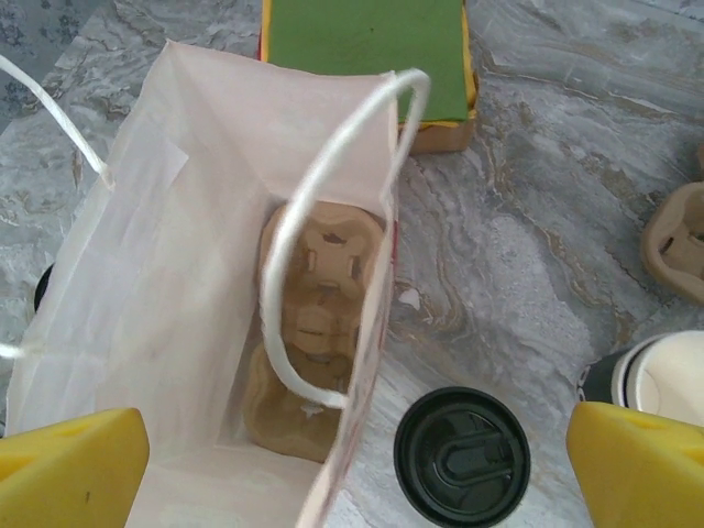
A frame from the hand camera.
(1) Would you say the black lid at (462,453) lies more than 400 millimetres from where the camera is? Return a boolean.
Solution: False
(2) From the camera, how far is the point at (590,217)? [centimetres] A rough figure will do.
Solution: 43
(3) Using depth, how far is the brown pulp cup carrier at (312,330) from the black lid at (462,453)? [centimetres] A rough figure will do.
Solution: 15
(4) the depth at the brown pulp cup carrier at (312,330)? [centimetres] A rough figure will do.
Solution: 36
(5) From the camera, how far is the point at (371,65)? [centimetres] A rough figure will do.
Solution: 43
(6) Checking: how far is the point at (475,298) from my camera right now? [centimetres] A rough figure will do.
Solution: 42
